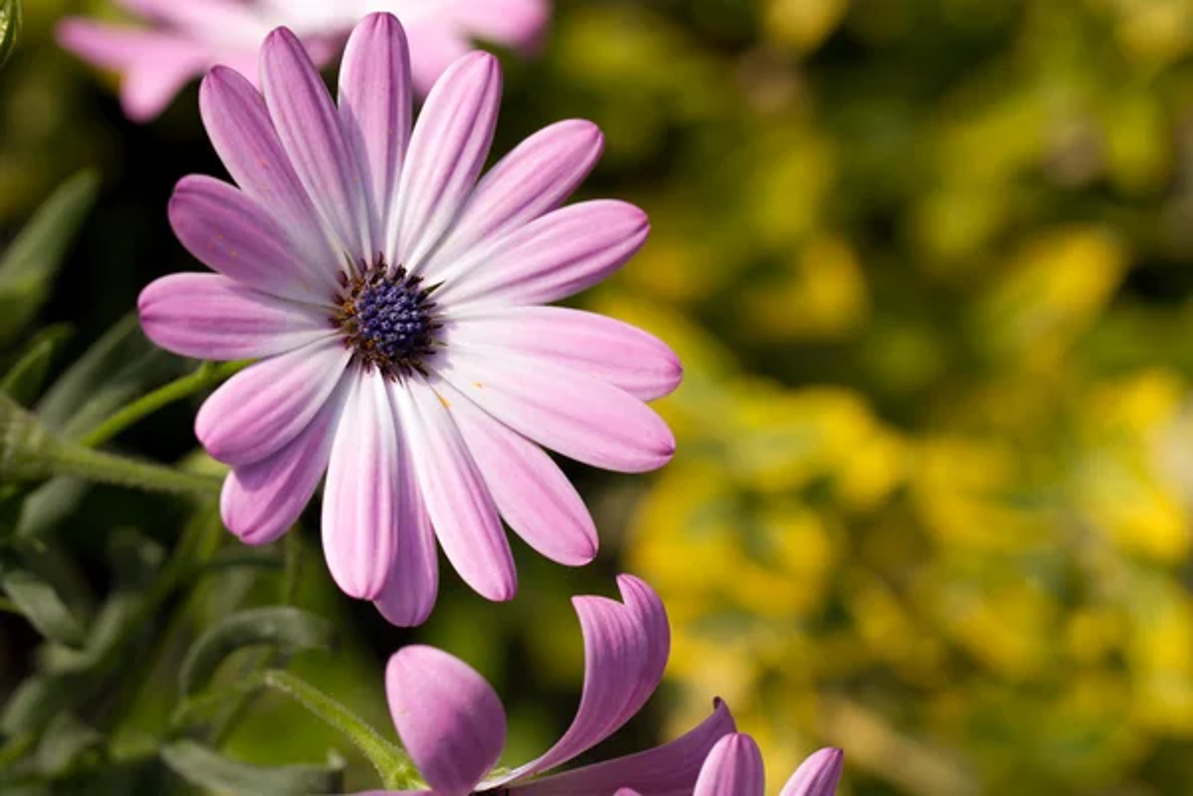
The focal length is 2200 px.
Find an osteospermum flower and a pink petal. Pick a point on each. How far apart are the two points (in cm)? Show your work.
Osteospermum flower: pixel (408, 319), depth ~ 23.4 cm
Pink petal: pixel (561, 408), depth ~ 22.3 cm
Gap in the image plane ~ 1.9 cm
Depth gap = 23.4 - 22.3 = 1.1 cm
Total distance = sqrt(gap in the image plane**2 + depth gap**2) = sqrt(1.9**2 + 1.1**2) = 2.2 cm
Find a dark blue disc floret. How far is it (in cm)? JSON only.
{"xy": [388, 319], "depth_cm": 23.0}
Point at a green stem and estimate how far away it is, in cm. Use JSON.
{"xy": [132, 472], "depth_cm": 23.0}
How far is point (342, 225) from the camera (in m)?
0.23
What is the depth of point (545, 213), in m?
0.23
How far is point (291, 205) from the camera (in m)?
0.22
